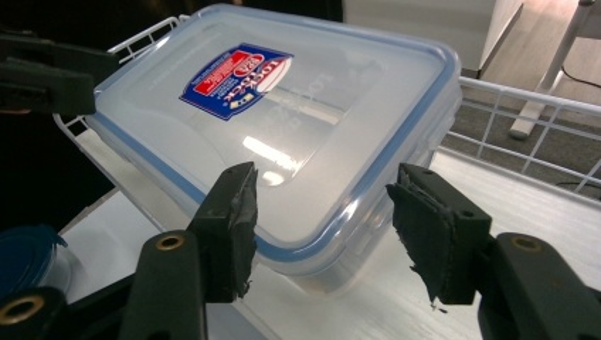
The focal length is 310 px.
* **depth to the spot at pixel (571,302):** 51 mm
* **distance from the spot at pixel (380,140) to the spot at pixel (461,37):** 1583 mm
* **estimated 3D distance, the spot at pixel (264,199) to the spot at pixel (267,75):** 97 mm
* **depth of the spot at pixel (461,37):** 1434 mm
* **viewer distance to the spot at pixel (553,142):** 1256 mm
